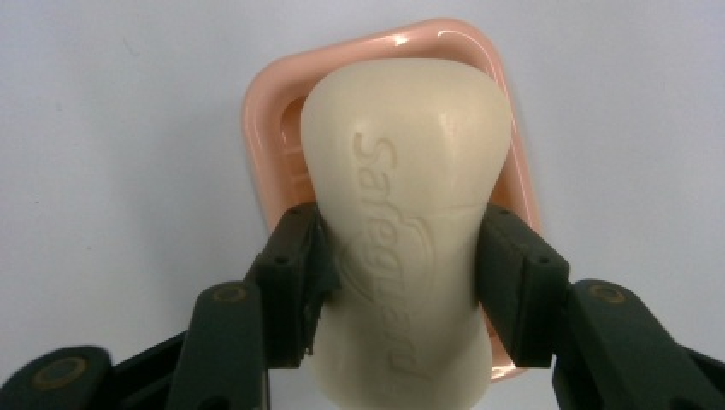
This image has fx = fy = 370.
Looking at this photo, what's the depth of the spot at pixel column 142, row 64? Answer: 140 mm
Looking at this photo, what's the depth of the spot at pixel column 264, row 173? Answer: 123 mm
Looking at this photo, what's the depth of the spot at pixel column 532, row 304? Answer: 72 mm
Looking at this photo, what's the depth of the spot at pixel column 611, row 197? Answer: 169 mm
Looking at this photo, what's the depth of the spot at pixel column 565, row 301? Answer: 70 mm
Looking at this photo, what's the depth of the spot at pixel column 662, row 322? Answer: 181 mm
